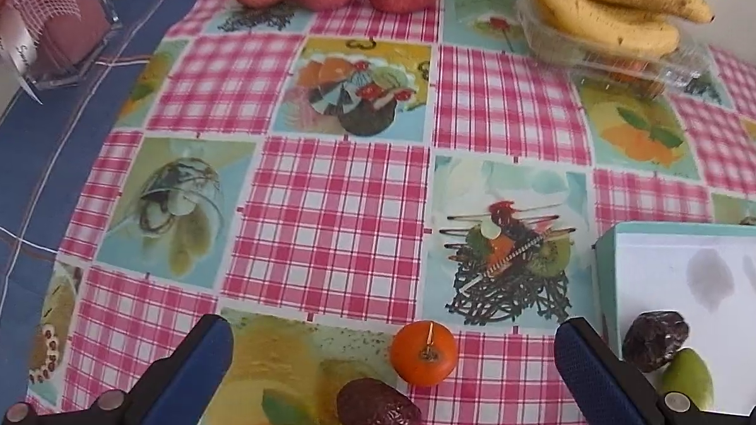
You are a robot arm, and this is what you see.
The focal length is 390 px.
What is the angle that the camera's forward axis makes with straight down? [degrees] 25
